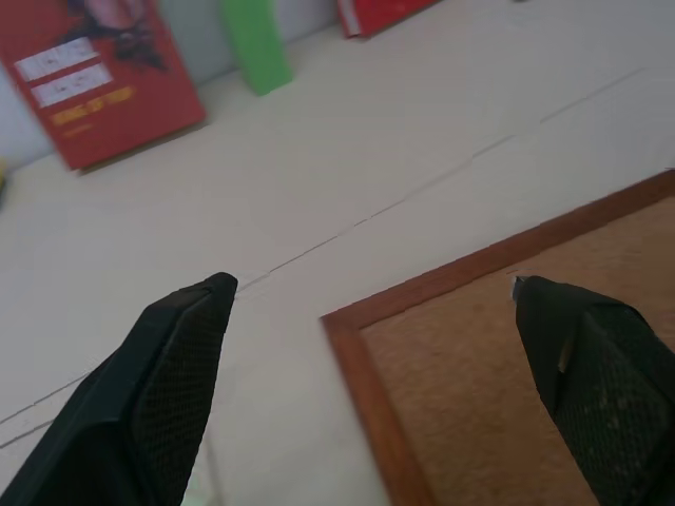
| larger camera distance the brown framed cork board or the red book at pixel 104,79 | The red book |
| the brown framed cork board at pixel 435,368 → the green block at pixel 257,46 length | 42.4 cm |
